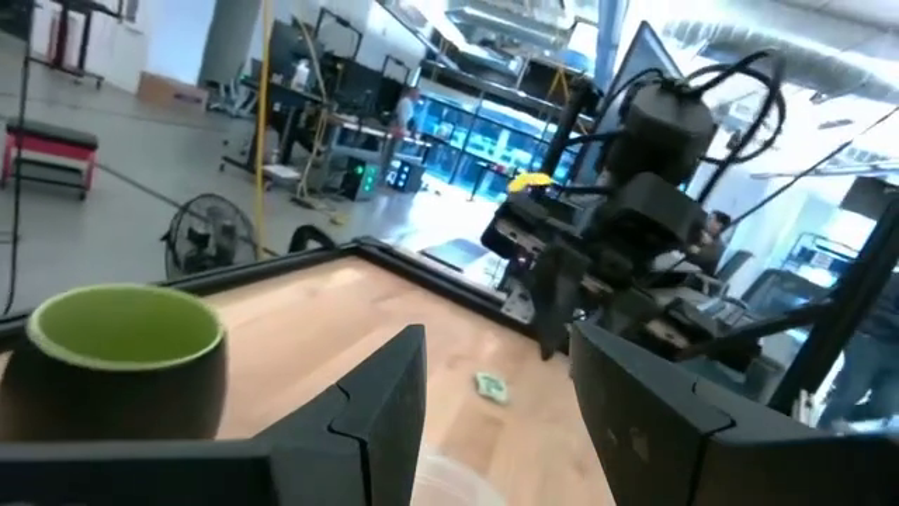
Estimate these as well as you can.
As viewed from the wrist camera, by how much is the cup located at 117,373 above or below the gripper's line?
Looks like 6.5 cm down.
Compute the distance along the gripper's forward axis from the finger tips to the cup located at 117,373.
Roughly 7.9 cm ahead of the tips.
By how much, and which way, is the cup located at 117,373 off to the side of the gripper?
Around 16.4 cm left.
